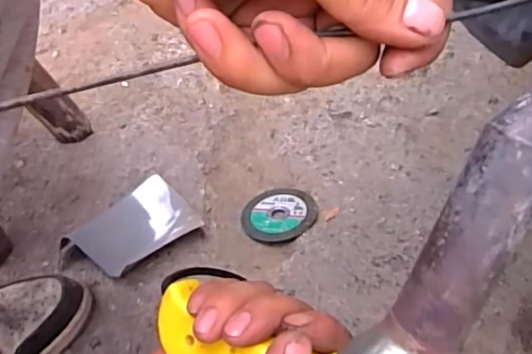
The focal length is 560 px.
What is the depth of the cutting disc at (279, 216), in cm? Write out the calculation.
Edge pixels: (241, 215), (318, 215)
Real span ≈ 8.9 cm
Span in the image = 318 − 241 = 77 px
Depth = focal length × real span ÷ span in the image = 560 × 8.9 ÷ 77 = 64.7 cm
